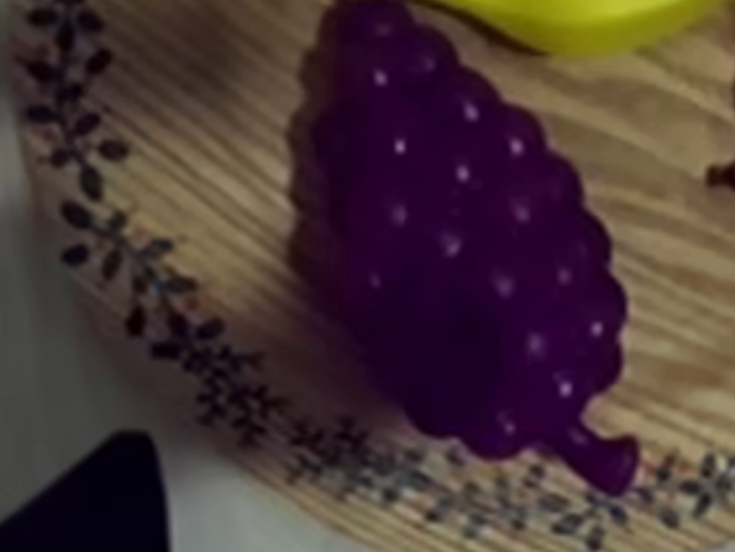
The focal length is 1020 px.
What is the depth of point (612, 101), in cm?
29.1
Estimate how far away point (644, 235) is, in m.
0.296
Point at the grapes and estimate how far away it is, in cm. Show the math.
Position in the image: (473, 251)
Opposite edges: (352, 341), (579, 176)
Size in pixels = √((579 − 352)² + (341 − 176)²) = 281 px
Real size ≈ 6.8 cm
Depth = focal length × real size ÷ size in pixels = 1020 × 6.8 ÷ 281 = 24.7 cm
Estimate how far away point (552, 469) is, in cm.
28.9
